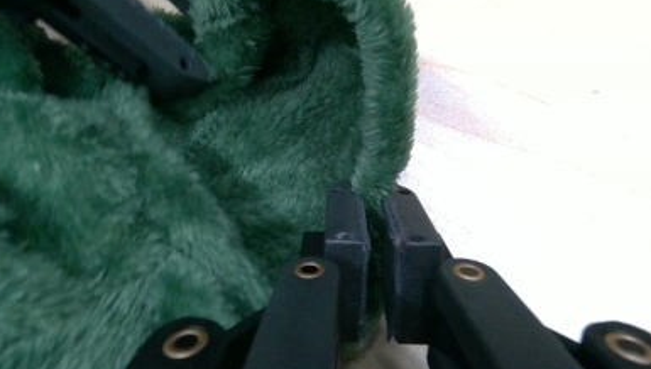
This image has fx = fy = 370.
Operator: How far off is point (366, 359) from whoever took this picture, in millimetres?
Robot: 92 mm
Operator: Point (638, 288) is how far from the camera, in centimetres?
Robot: 9.9 cm
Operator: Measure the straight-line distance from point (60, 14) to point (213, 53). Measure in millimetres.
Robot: 39 mm
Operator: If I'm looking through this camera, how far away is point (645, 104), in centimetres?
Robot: 11.7 cm
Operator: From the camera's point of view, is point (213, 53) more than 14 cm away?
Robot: no
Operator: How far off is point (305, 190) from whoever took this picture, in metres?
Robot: 0.098 m
